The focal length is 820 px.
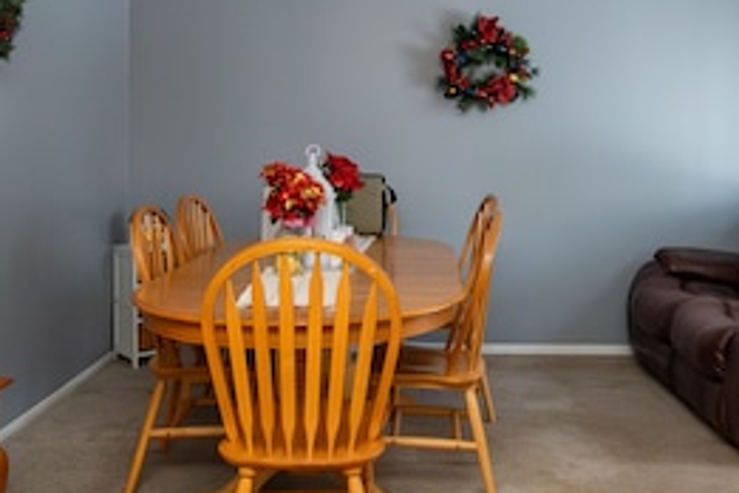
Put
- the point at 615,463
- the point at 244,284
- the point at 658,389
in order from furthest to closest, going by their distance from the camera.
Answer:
the point at 658,389, the point at 615,463, the point at 244,284

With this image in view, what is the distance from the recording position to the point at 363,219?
401 cm

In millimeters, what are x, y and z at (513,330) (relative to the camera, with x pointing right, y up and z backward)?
(855, -476, -4882)

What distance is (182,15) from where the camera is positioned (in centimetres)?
477

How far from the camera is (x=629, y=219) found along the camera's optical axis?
4.76 meters

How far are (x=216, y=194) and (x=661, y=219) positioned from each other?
2.60 meters

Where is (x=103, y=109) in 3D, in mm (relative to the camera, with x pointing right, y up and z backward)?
(-1437, 757, -4468)

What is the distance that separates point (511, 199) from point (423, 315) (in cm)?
276

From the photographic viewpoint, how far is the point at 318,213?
2.88 meters

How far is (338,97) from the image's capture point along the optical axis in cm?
476

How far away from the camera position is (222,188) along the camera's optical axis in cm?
485

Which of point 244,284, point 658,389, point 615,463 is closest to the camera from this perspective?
point 244,284

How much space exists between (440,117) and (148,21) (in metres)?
1.80

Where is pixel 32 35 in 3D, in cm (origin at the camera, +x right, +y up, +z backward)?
(-146, 92, -356)

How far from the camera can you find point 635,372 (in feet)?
14.6

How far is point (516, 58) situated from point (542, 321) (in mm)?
1537

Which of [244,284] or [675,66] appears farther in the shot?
[675,66]

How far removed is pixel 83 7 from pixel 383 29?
64.3 inches

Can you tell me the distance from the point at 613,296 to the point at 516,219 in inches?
28.3

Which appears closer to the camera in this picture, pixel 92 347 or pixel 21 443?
pixel 21 443

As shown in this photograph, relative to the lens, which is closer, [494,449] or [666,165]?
[494,449]

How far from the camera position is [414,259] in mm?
3160

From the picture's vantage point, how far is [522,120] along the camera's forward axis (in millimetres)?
4720
